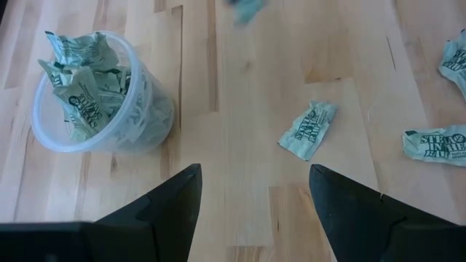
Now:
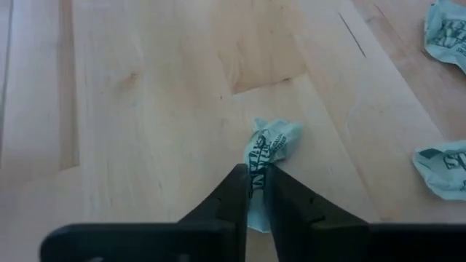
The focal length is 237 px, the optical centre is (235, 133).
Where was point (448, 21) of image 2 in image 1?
[463, 51]
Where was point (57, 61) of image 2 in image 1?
[207, 51]
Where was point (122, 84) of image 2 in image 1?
[242, 69]
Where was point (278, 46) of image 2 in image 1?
[339, 56]
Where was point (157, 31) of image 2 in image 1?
[265, 38]
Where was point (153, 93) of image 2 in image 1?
[259, 77]
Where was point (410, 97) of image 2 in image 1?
[416, 100]
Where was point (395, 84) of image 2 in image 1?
[409, 90]
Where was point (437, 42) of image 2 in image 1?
[448, 65]
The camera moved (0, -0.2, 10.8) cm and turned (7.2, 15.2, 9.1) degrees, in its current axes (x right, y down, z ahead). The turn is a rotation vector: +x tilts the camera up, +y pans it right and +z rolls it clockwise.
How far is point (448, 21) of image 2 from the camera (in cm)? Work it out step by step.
Match in image 1: (463, 51)
Lens distortion: small
Corrected for the turn = (463, 51) rotated by (-7.2, -15.2, -9.1) degrees = (350, 71)
Disparity in x = 350 - 448 = -98 px
Pixels from centre = 350 - 235 = 115 px
Depth = (focal length × move right - pixels from centre × move ahead) / disparity = (237 × 0 - 115 × 10.8) / (-98) = (0 - 1242) / (-98) = -1242 / (-98) = 12.7 cm
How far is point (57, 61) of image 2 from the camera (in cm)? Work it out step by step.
Match in image 1: (207, 51)
Lens distortion: small
Corrected for the turn = (207, 51) rotated by (-7.2, -15.2, -9.1) degrees = (131, 89)
Disparity in x = 131 - 57 = 74 px
Pixels from centre = 131 - 235 = -104 px
Depth = (focal length × move right - pixels from centre × move ahead) / disparity = (237 × 0 - (-104) × 10.8) / 74 = (0 - (-1123.2)) / 74 = 1123.2 / 74 = 15.2 cm
